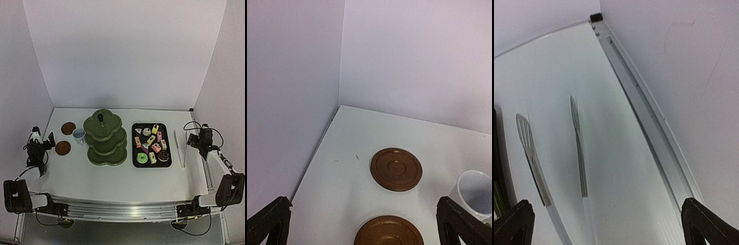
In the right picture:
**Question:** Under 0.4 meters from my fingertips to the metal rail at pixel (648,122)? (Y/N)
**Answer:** Y

